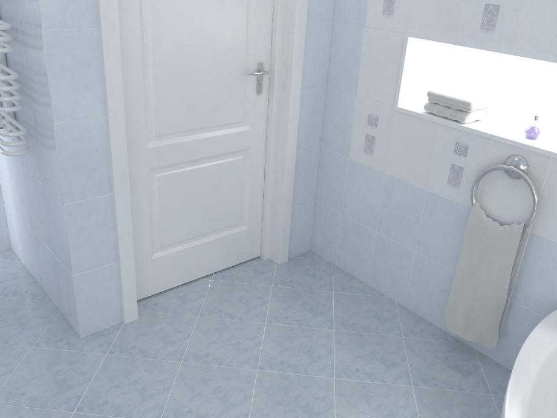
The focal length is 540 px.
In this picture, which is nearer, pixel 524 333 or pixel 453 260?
pixel 524 333

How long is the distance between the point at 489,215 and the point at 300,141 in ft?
3.47

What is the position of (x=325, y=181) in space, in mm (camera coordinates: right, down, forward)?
(268, -158, 3045)

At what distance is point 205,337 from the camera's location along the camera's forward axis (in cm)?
248

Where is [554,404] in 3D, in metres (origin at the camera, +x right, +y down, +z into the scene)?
(0.98, 0.69, 1.88)

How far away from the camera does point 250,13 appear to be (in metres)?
2.54

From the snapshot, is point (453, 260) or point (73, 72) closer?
point (73, 72)

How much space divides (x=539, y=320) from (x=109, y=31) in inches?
81.5

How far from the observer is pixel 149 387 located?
2180mm

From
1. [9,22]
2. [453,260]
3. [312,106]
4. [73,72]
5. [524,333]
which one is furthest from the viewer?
[312,106]

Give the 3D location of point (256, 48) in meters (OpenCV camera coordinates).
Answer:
(-0.11, -0.78, 2.62)

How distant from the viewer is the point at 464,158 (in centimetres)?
234

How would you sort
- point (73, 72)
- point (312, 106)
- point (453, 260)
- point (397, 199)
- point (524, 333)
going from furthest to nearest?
1. point (312, 106)
2. point (397, 199)
3. point (453, 260)
4. point (524, 333)
5. point (73, 72)

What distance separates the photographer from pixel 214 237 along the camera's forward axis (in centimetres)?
290

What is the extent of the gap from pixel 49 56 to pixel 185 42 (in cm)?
64

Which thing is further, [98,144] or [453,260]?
[453,260]

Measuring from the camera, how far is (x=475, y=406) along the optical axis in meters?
2.19

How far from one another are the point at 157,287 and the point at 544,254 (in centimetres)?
181

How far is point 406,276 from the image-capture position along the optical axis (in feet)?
9.02

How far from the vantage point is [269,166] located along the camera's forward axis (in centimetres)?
291

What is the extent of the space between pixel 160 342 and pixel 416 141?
59.0 inches

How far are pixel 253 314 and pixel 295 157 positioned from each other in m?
0.86

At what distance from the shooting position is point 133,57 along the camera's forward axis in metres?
2.23
